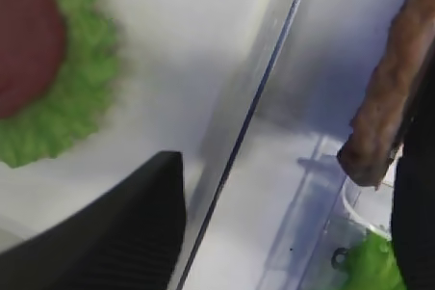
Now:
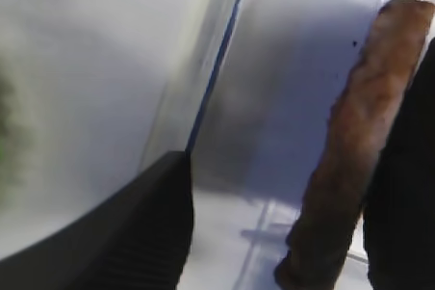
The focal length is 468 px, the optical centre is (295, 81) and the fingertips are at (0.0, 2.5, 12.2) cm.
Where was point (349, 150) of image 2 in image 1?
[404, 44]
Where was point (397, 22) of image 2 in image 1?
out of view
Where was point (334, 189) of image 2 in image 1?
[390, 74]
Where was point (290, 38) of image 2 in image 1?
out of view
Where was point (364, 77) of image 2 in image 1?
out of view
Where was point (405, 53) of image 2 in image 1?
out of view
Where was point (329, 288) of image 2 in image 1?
[381, 171]
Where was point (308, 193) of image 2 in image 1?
[370, 84]
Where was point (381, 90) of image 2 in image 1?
[431, 3]
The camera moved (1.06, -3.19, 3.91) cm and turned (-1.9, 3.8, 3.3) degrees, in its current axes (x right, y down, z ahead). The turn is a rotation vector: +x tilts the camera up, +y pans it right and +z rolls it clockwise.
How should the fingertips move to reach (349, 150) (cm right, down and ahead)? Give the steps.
Same point in image 1: (404, 44)
Lens distortion: small
Corrected for the turn = (404, 44) rotated by (1.9, -3.8, -3.3) degrees = (369, 24)
Shift in y = 24 − 150 = -126 px
Pixels from centre = 24 − 81 = -57 px
Depth = (focal length × move down − pixels from centre × move ahead) ÷ shift = (468 × (-3.19) − (-57) × 3.91) ÷ (-126) = (-1492.92 − (-222.87)) ÷ (-126) = -1270.05 ÷ (-126) = 10.1 cm
Right of the camera = (x − centre x) × depth ÷ focal length = (349 − 295) × 10.1 ÷ 468 = 1.2 cm
Down from the camera = (y − centre y) × depth ÷ focal length = (150 − 81) × 10.1 ÷ 468 = 1.5 cm
Offset = (right, down, depth) − fingertips = (1.2, 1.5, 10.1) − (0.0, 2.5, 12.2) = (1.2, -1.0, -2.1) cm
Between the fingers? maybe
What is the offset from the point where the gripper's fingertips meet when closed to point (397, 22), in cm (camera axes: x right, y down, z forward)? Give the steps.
Same point in image 1: out of view, so can't triangulate
Estimated depth ≈ 11.2 cm
Right of the camera = (x − centre x) × depth ÷ focal length = (397 − 295) × 11.2 ÷ 468 = 2.4 cm
Down from the camera = (y − centre y) × depth ÷ focal length = (22 − 81) × 11.2 ÷ 468 = -1.4 cm
Offset = (right, down, depth) − fingertips = (2.4, -1.4, 11.2) − (0.0, 2.5, 12.2) = (2.4, -3.9, -1.0) cm
Between the fingers? no
